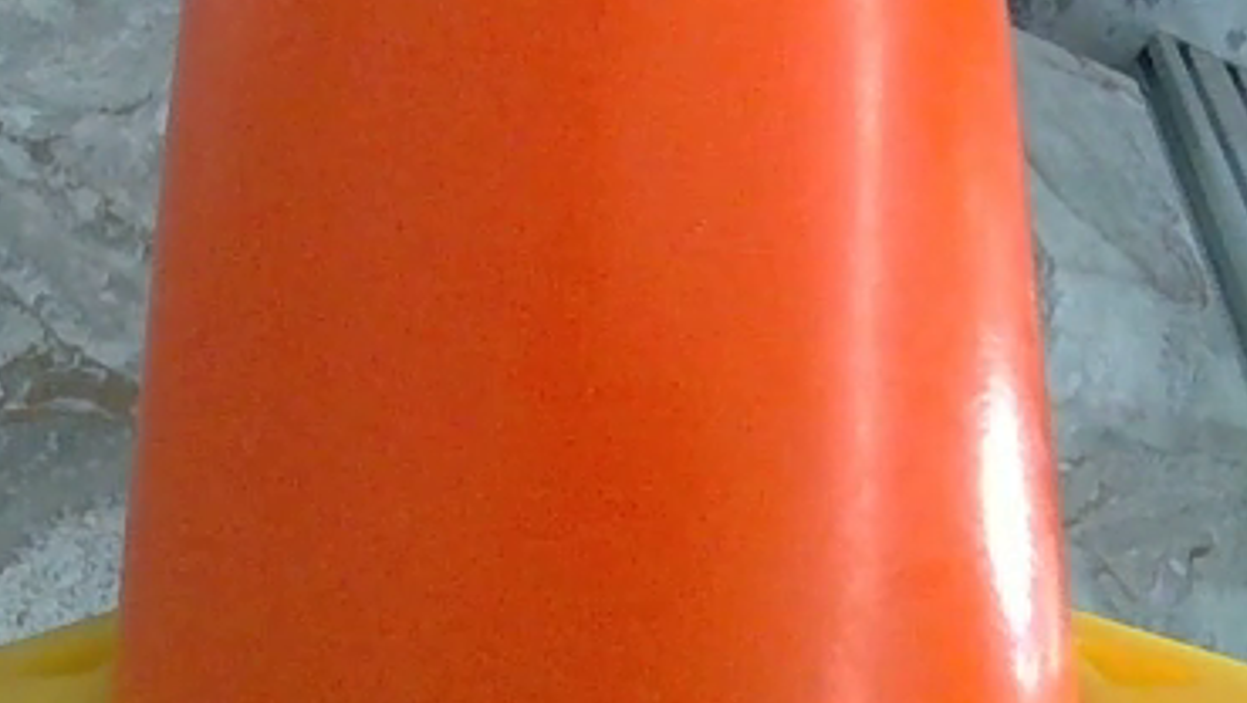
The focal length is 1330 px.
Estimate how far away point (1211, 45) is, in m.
0.703
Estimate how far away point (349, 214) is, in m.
0.060
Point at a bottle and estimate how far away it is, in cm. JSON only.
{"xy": [593, 316], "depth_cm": 5.8}
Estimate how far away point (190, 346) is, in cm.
6.5
